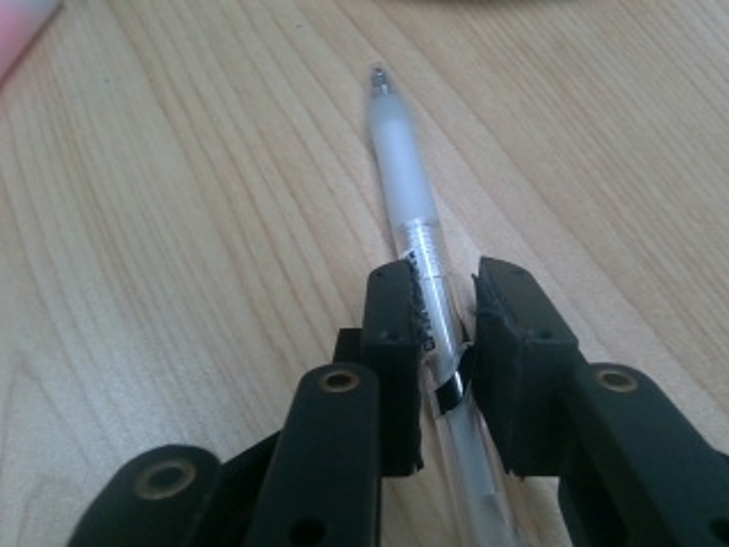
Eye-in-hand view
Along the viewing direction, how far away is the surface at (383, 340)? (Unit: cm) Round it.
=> 7 cm
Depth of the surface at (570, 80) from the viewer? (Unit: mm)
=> 135 mm
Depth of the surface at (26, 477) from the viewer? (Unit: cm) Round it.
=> 11 cm
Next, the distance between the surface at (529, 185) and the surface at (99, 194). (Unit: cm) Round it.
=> 12 cm
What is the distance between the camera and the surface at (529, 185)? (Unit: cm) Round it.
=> 12 cm
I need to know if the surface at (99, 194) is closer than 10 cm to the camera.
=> nope
